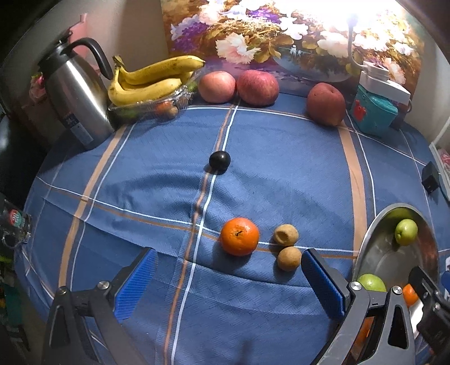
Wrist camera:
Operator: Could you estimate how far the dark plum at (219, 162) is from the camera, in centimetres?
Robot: Around 22.0 cm.
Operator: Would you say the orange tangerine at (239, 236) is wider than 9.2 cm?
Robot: No.
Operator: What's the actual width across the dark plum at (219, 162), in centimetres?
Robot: The dark plum at (219, 162): about 2.8 cm.
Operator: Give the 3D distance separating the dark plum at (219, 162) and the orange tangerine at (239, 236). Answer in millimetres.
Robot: Estimated: 104 mm.
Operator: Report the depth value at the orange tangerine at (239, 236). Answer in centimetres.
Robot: 16.1 cm or so.
